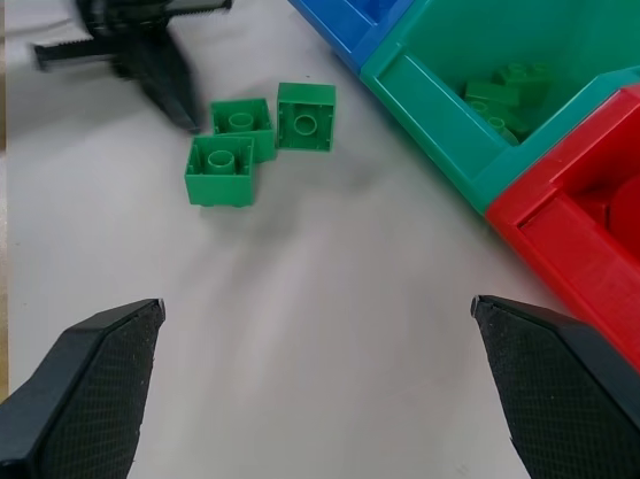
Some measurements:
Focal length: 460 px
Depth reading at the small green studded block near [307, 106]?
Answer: 0.257 m
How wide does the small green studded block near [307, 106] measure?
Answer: 0.032 m
